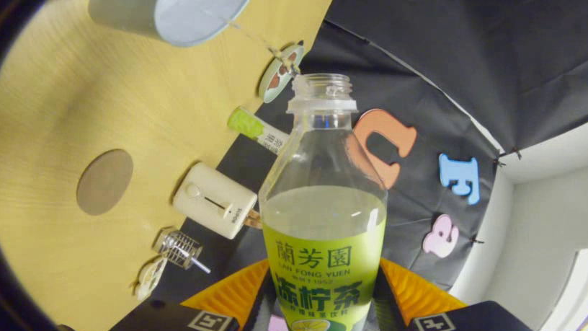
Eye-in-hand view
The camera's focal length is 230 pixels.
[request] Give me the depth of the point at (x=419, y=49). A rough figure will do.
[reply] 78 cm.
[request] Quick one: depth of the point at (x=299, y=211)? A rough figure will do.
[reply] 9 cm.
[request] What's the camera depth reading for the point at (x=225, y=259)? A rough figure will do.
[reply] 71 cm.
